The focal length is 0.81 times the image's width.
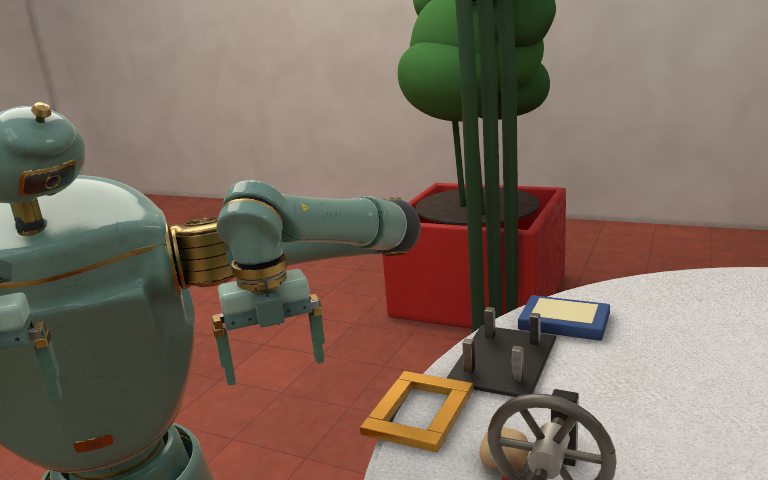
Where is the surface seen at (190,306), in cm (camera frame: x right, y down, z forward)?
(-34.8, 12.0, 113.0)

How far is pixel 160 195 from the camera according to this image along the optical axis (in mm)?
5650

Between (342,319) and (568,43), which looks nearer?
(342,319)

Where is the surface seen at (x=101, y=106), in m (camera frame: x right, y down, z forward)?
(-2.526, -1.194, 5.619)

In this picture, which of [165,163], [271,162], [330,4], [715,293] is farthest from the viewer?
[165,163]

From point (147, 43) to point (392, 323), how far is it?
3.591 meters

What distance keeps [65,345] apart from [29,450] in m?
0.231

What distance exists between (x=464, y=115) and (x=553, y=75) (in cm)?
188.8

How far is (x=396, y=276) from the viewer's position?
2.877 metres

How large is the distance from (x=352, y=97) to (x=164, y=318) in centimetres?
366.2

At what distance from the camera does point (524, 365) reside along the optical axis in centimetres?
103.2

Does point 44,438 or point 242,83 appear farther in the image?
point 242,83

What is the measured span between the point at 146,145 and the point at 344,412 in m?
4.065

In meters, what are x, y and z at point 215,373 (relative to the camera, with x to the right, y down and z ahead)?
(-0.704, 0.558, 2.626)

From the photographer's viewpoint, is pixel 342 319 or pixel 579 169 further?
pixel 579 169

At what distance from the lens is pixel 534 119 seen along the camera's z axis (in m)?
4.009

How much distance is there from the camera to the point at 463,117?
2.245m

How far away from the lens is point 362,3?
167.07 inches

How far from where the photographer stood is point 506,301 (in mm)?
2668

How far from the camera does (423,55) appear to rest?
2460 mm

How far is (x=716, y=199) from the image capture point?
3.709 meters

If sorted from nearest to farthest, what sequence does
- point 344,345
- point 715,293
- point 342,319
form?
point 715,293
point 344,345
point 342,319

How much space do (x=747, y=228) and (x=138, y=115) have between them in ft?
15.529
